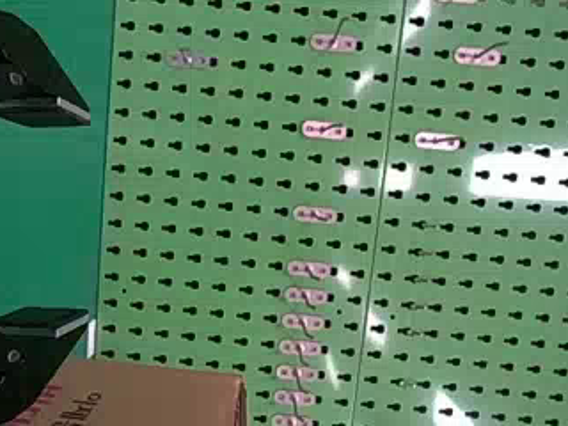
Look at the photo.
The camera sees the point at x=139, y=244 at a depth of 27.9 in.
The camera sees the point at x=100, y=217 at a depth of 27.6 in.
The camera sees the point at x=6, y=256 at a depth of 26.4 in.
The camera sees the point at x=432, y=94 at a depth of 28.2 in.
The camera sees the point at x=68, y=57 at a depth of 26.1 in.
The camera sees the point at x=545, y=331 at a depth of 30.3 in.
